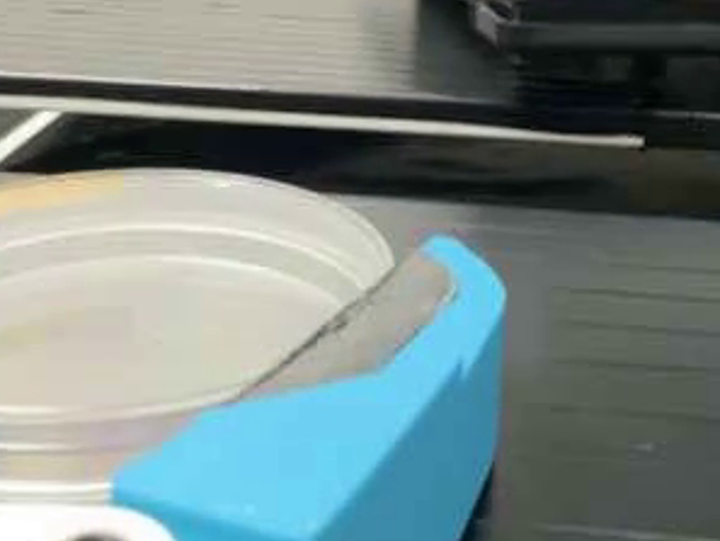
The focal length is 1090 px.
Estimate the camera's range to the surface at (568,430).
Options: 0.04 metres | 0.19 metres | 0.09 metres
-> 0.19 metres
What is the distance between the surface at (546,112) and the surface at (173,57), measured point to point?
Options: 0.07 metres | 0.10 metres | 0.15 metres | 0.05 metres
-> 0.15 metres
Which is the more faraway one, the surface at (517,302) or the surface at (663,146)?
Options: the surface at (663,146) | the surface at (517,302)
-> the surface at (663,146)
